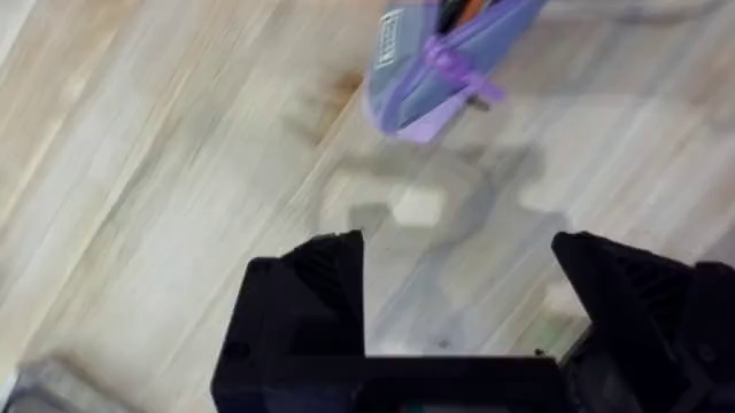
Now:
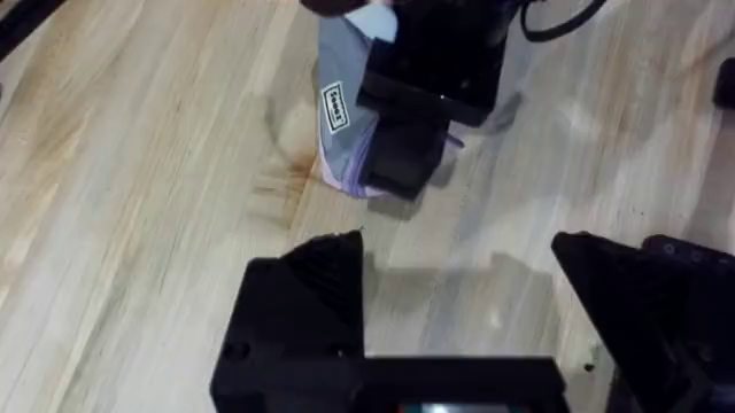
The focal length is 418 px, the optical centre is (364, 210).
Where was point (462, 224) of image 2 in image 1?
[479, 193]
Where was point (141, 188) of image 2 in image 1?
[191, 61]
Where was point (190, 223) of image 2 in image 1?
[229, 109]
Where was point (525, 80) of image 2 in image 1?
[606, 65]
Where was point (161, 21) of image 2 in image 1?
out of view
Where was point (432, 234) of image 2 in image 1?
[448, 193]
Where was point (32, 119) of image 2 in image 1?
out of view
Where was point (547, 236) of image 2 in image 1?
[555, 231]
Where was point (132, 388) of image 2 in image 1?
[155, 238]
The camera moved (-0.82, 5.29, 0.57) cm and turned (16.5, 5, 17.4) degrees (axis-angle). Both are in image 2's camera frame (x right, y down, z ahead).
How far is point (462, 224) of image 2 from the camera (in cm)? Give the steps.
Same point in image 1: (479, 193)
Lens distortion: small
Corrected for the turn = (479, 193) rotated by (-16.5, -5, -17.4) degrees = (451, 284)
Parallax in y = 284 - 224 = 60 px
Pixels from centre = 284 - 210 = 74 px
Depth = (focal length * move down - pixels from centre * move ahead) / parallax = (418 * 5.29 - 74 * 0.57) / 60 = (2211.22 - 42.18) / 60 = 2169.04 / 60 = 36.2 cm
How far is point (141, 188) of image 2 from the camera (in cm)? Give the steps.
Same point in image 1: (191, 61)
Lens distortion: small
Corrected for the turn = (191, 61) rotated by (-16.5, -5, -17.4) degrees = (136, 245)
Parallax in y = 245 - 188 = 57 px
Pixels from centre = 245 - 210 = 35 px
Depth = (focal length * move down - pixels from centre * move ahead) / parallax = (418 * 5.29 - 35 * 0.57) / 57 = (2211.22 - 19.95) / 57 = 2191.27 / 57 = 38.4 cm
